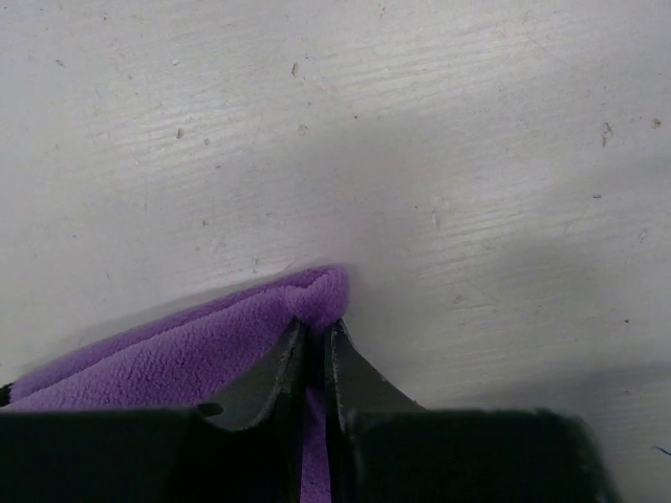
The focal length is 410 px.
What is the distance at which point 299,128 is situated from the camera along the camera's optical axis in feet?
0.44

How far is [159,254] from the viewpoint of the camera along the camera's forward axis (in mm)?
150

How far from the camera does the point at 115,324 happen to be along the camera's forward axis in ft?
0.52

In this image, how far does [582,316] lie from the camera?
0.15m

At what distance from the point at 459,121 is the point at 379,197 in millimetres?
36

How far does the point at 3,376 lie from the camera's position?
0.17m

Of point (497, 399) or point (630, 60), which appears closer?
point (630, 60)

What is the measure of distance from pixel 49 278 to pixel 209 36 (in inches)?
4.27

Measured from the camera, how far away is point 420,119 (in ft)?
0.43

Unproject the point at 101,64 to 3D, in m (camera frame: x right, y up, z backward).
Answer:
(-0.079, 0.062, -0.132)

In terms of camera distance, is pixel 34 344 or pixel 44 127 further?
pixel 34 344

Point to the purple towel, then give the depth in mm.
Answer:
(178, 356), 146 mm

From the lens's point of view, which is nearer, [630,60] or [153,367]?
[630,60]

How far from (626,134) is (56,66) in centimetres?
18.6

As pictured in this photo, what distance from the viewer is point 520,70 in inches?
4.94

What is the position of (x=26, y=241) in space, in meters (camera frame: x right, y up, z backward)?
(-0.118, 0.005, -0.151)

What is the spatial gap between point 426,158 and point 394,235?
0.091 ft

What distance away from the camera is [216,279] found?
0.496ft
